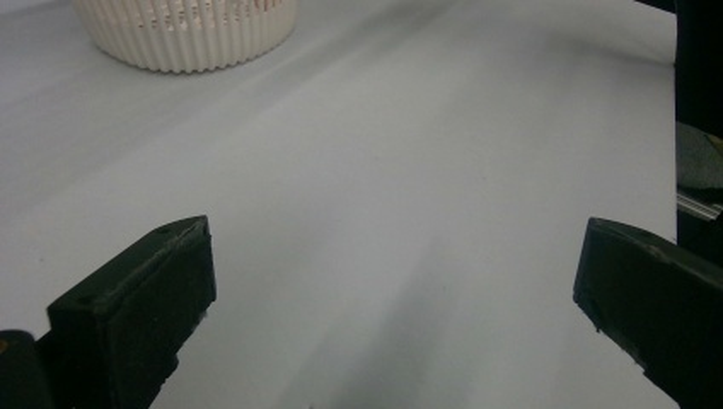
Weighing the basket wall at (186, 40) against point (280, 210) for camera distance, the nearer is point (280, 210).
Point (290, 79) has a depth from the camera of 0.26 meters.
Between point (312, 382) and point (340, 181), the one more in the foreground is point (312, 382).
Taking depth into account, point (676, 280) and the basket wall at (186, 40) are 0.26 meters apart.
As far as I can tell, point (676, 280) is 0.07 meters from the camera.
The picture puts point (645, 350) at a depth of 0.07 meters.
